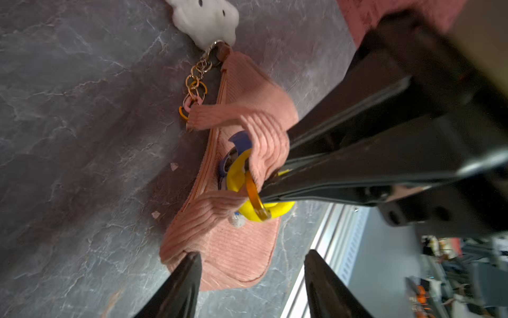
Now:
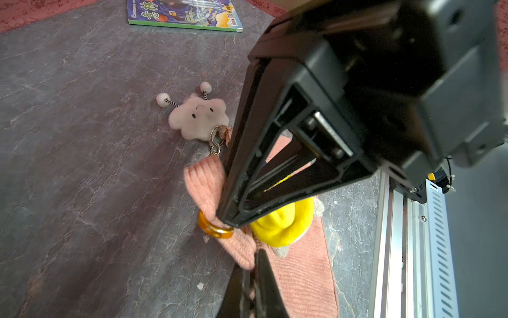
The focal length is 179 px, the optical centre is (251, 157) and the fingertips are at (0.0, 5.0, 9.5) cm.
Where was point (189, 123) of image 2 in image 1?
[190, 8]
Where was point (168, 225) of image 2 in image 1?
[127, 133]
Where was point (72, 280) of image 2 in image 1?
out of view
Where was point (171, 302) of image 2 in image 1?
[114, 224]
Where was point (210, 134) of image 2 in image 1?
[208, 44]
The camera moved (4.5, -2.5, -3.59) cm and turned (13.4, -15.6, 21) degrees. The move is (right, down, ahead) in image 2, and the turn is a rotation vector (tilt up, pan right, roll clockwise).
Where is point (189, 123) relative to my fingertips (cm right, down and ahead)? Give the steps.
Match in image 1: (190, 8)
Lens distortion: small, but non-square pixels can throw off triangulation
Depth by eye ≈ 28.8 cm
Right of the camera ≈ -10.0 cm
Down from the camera ≈ -5.1 cm
From the fingertips = (right, down, depth) - fingertips = (-10.0, -5.1, 28.8) - (0.0, 5.0, 9.5) = (-10.0, -10.1, 19.3) cm
Would the fingertips close on that exact spot? no
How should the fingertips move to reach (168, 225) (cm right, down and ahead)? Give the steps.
Match in image 1: (127, 133)
Lens distortion: small
Without the rotation = (127, 133) rotated by (-13.4, 15.6, -21) degrees = (193, 208)
Parallax in x = 193 - 168 = 25 px
Pixels from centre = 193 - 251 = -58 px
Depth = (focal length * move right - pixels from centre * move ahead) / parallax = (179 * 4.5 - (-58) * (-3.59)) / 25 = (805.5 - 208.22) / 25 = 597.28 / 25 = 23.9 cm
Right of the camera ≈ -11.2 cm
Down from the camera ≈ 8.5 cm
From the fingertips = (right, down, depth) - fingertips = (-11.2, 8.5, 23.9) - (0.0, 5.0, 9.5) = (-11.2, 3.5, 14.4) cm
Would the fingertips close on that exact spot? no
